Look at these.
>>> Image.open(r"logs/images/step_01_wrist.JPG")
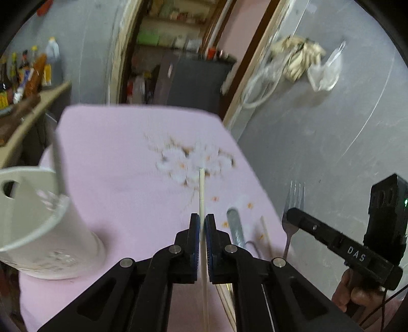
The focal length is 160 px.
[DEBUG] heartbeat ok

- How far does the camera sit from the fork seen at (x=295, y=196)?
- around 16.9 centimeters
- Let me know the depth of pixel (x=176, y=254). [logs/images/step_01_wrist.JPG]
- around 7.2 centimeters
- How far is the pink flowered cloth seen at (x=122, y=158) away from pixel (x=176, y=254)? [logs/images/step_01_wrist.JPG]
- around 25.0 centimeters
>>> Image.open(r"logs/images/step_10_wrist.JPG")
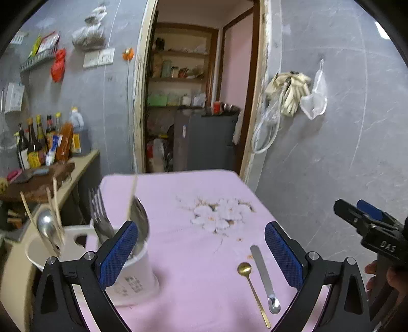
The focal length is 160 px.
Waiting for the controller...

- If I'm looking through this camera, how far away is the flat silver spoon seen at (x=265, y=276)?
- around 24.0 centimeters
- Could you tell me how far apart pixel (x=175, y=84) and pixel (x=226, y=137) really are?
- around 117.1 centimeters
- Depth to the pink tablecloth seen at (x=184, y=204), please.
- around 42.6 centimeters
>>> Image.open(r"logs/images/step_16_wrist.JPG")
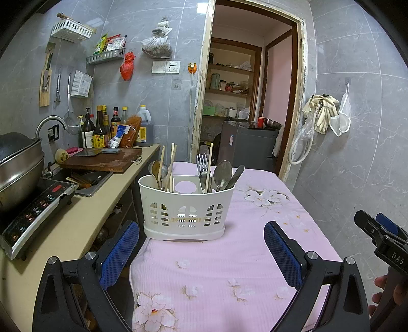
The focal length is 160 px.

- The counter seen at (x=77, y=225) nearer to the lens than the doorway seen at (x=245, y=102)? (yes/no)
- yes
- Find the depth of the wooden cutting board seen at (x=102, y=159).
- around 57.9 centimeters
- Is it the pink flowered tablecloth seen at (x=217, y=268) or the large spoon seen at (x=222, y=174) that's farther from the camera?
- the large spoon
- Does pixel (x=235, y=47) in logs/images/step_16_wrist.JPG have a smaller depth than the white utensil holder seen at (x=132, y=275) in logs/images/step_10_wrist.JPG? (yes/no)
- no
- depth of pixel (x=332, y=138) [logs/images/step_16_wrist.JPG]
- around 69.6 centimeters
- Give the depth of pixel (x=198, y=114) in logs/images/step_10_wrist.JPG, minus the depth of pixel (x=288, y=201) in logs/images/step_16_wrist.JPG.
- 68.8 centimeters
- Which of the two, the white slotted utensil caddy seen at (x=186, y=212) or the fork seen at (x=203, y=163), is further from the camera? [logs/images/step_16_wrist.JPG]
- the fork
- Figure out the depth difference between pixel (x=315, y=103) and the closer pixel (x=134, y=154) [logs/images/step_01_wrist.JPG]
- around 23.6 centimeters
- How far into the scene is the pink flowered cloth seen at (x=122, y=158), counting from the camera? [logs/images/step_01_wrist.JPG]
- around 26.8 centimeters
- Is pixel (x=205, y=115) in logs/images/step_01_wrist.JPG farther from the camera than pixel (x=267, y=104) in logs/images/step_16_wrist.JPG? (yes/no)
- no
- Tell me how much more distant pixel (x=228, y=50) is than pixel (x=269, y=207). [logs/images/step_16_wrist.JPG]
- around 126.3 centimeters
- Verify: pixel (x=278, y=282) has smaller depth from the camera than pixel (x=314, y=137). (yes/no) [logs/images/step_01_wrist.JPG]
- yes
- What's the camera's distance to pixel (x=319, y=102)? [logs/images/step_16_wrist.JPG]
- around 70.6 centimeters
